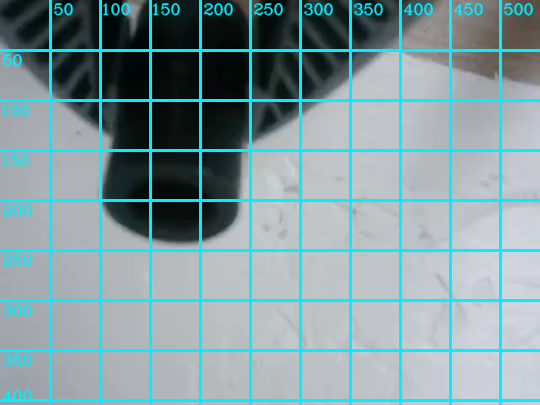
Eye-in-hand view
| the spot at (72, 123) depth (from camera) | 206 millimeters. |
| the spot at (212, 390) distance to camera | 243 millimeters. |
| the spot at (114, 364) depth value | 240 millimeters. |
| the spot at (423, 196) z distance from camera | 215 millimeters. |
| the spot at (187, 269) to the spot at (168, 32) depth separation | 150 millimeters. |
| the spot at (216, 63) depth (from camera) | 75 millimeters. |
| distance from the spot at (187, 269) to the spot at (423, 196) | 143 millimeters. |
